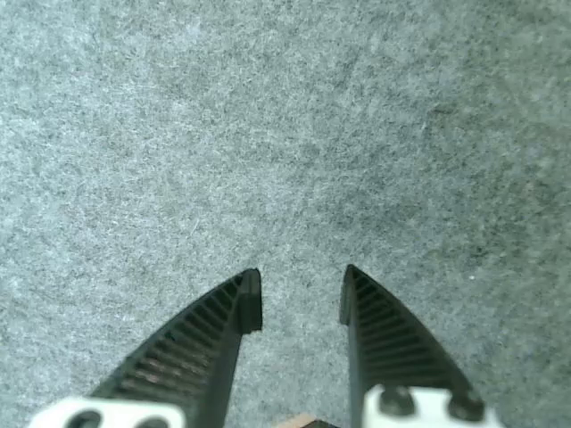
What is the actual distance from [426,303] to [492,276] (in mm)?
31

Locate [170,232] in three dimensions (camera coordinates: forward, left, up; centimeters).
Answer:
(18.3, 5.1, -0.8)

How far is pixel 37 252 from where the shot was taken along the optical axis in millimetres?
187

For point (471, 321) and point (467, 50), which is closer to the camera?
point (467, 50)

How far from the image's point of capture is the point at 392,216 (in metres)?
0.177

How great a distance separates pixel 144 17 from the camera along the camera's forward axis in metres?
0.165

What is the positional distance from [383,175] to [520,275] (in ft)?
0.253

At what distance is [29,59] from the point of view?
0.170 m

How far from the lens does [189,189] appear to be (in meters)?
0.179

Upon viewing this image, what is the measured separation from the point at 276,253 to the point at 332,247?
0.084 ft

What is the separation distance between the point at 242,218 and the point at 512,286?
12.5 cm

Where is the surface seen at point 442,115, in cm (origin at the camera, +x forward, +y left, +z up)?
(16.9, -6.6, 4.2)

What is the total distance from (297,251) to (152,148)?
7.9 cm

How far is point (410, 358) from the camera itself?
9.0 cm

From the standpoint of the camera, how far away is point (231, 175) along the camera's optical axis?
177 millimetres

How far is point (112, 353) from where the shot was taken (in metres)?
0.195

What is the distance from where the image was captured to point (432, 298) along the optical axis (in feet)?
0.604

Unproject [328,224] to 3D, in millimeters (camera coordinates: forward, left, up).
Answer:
(179, -20, -4)

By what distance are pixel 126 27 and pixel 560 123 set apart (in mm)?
184

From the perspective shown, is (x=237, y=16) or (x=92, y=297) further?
(x=92, y=297)
